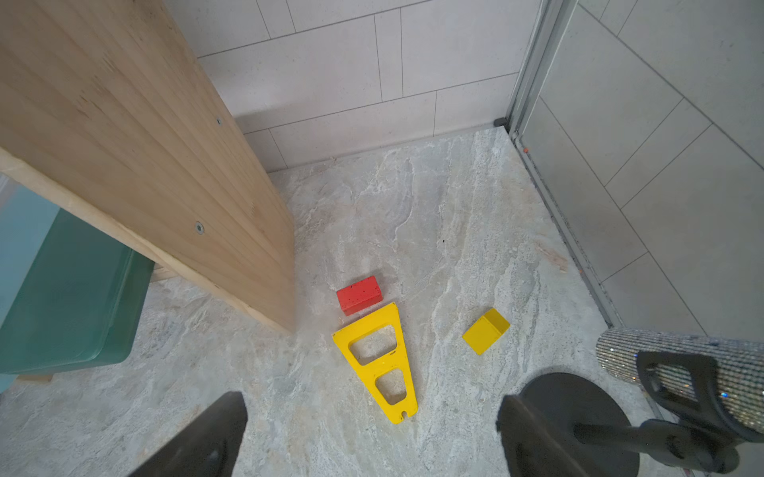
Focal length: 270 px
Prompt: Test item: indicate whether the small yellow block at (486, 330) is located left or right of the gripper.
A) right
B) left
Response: A

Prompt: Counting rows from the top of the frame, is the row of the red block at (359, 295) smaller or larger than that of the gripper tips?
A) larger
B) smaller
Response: B

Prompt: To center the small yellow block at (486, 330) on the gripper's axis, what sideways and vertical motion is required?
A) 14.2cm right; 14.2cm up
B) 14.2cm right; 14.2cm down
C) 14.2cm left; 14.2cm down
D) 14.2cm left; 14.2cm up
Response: B

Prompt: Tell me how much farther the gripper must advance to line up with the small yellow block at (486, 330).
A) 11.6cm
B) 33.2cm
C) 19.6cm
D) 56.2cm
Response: C

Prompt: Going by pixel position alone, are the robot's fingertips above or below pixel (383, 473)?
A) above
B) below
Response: A

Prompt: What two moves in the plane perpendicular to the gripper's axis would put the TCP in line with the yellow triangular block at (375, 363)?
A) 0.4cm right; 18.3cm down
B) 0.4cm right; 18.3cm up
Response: A

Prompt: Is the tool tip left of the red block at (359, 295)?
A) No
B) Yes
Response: A

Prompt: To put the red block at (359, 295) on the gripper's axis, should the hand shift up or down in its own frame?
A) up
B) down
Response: B

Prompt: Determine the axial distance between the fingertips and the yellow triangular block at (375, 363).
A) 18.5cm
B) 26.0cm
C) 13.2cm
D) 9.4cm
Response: A

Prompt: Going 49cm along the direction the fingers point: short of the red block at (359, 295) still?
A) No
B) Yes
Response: A

